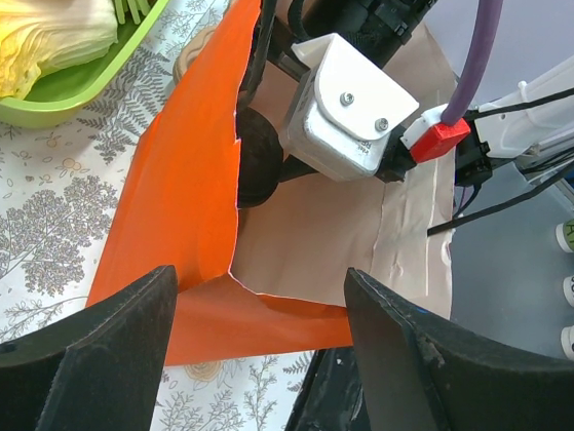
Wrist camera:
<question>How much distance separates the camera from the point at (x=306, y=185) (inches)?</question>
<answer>~14.1 inches</answer>
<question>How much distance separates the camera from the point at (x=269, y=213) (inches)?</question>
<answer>~15.4 inches</answer>
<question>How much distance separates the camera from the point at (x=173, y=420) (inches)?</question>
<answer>~13.9 inches</answer>
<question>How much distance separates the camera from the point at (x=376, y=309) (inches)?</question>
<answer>~4.4 inches</answer>
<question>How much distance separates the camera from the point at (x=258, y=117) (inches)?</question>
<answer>~13.8 inches</answer>
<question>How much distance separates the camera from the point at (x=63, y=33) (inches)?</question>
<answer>~13.0 inches</answer>
